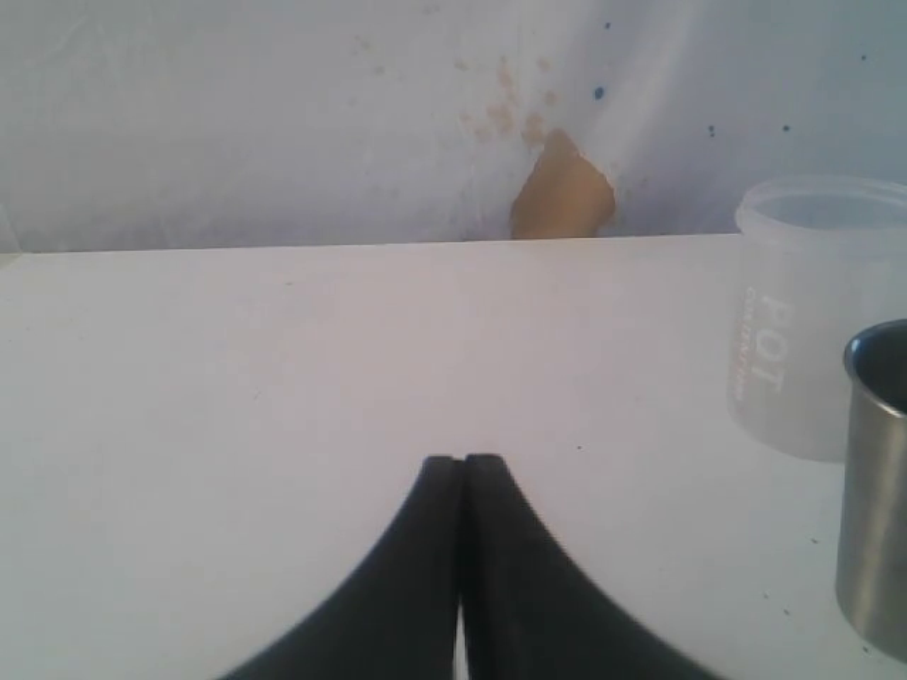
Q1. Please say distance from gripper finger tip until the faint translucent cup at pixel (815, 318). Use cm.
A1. 31.3

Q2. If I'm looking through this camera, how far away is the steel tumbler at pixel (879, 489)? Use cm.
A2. 26.8

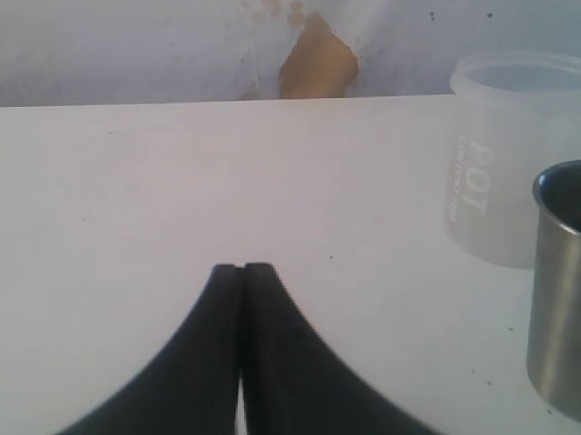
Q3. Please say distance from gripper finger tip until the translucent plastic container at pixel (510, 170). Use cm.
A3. 31.6

